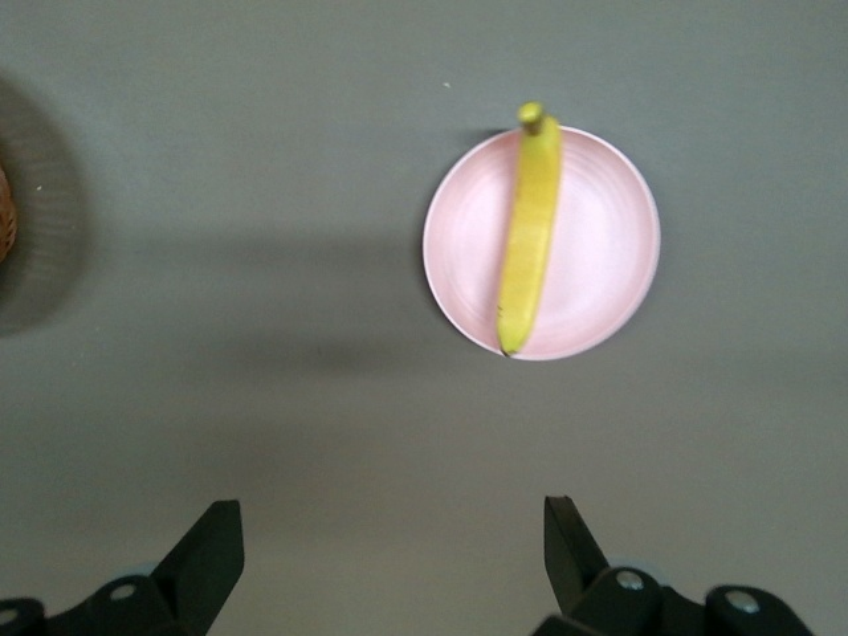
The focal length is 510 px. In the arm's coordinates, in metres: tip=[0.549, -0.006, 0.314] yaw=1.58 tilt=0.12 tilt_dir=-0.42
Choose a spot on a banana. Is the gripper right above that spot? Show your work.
Banana: pixel (537, 178)
Going straight down, the gripper lands at: (428, 307)
Gap right in the image ≈ 0.091 m
Gap up in the image ≈ 0.112 m
Image right, in the arm's axes = (cos(yaw), sin(yaw)) = (cos(1.58), sin(1.58)) = (-0.009, 1.000)
Image up, in the arm's axes = (-sin(yaw), cos(yaw)) = (-1.000, -0.009)
Move = gap right * image right + gap up * image up = 0.091 * (-0.009, 1.000) + 0.112 * (-1.000, -0.009) = (-0.113, 0.090) m
New position = tip + move = (0.549, -0.006) + (-0.113, 0.090) = (0.436, 0.084) m
Length of the move = sqrt((-0.113)^2 + 0.090^2) = 0.144 m
Lined up (within 0.02 m)? 0.144 >= 0.02, so no
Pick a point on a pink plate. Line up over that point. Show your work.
Pink plate: pixel (604, 248)
Going straight down, the gripper lands at: (428, 307)
Gap right in the image ≈ 0.155 m
Gap up in the image ≈ 0.053 m
Image right, in the arm's axes = (cos(yaw), sin(yaw)) = (cos(1.58), sin(1.58)) = (-0.009, 1.000)
Image up, in the arm's axes = (-sin(yaw), cos(yaw)) = (-1.000, -0.009)
Move = gap right * image right + gap up * image up = 0.155 * (-0.009, 1.000) + 0.053 * (-1.000, -0.009) = (-0.054, 0.155) m
New position = tip + move = (0.549, -0.006) + (-0.054, 0.155) = (0.495, 0.149) m
Length of the move = sqrt((-0.054)^2 + 0.155^2) = 0.164 m
Lined up to begin with (within 0.02 m)? 0.164 >= 0.02, so no
